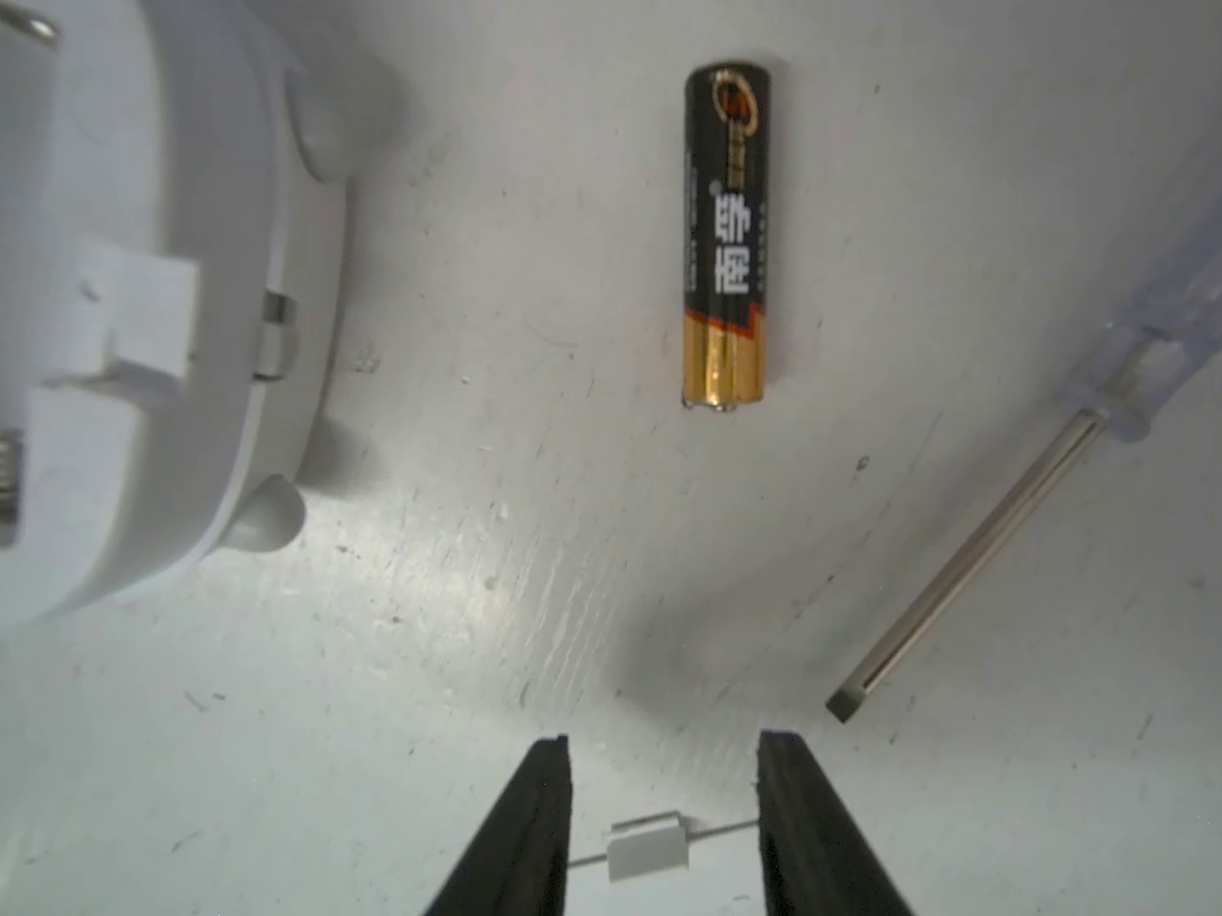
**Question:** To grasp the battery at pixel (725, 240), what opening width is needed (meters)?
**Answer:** Approx. 0.013m

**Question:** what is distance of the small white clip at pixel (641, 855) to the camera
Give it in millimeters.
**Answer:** Approx. 120mm

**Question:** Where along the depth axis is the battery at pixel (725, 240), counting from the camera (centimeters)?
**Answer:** Approx. 9.2cm

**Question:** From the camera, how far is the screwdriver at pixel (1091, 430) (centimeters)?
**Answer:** Approx. 10.7cm

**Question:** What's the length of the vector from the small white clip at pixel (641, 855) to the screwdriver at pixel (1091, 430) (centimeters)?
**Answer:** Approx. 12.0cm

